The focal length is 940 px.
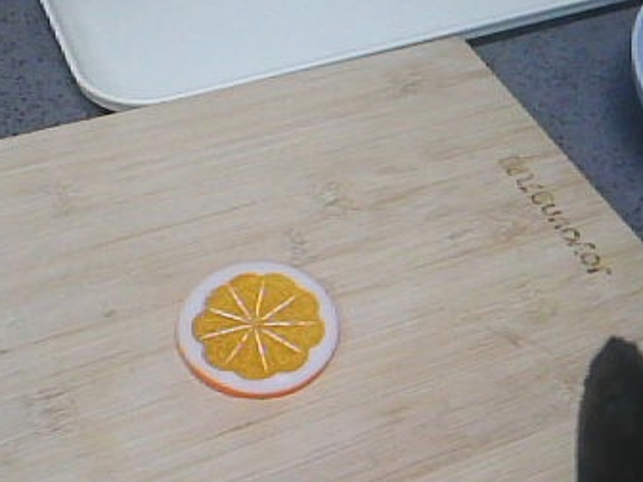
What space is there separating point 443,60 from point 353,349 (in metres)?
0.174

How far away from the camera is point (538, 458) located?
0.308 meters

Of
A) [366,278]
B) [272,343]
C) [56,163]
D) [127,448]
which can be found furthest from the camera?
[56,163]

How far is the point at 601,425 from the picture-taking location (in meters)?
0.102

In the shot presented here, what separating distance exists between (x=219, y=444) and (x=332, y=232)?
4.04 inches

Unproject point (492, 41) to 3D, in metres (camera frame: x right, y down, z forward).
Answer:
(0.088, -0.102, 0.485)

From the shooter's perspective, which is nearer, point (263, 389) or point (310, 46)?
point (263, 389)

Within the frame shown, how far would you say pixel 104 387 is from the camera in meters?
0.314

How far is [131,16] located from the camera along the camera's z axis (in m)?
0.477

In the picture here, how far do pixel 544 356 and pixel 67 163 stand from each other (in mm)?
203

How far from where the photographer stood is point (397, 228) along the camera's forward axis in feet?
1.220

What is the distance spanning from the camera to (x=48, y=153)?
38.6cm

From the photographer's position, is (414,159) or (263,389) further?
(414,159)

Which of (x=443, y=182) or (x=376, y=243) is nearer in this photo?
(x=376, y=243)

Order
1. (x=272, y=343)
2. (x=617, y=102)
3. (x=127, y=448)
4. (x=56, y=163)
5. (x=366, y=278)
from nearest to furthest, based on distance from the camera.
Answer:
(x=127, y=448), (x=272, y=343), (x=366, y=278), (x=56, y=163), (x=617, y=102)

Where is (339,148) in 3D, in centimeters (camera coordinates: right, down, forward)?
(0.8, -4.0, 40.1)

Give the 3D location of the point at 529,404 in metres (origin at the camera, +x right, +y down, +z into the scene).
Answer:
(0.070, 0.056, 0.321)

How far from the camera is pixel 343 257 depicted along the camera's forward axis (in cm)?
36.0

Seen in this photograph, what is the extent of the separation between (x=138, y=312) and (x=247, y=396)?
0.174ft

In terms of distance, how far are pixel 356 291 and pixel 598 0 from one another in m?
0.243

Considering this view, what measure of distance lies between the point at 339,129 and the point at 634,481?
0.324 metres

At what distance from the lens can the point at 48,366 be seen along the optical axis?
1.041ft

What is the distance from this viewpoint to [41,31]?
46.5 cm
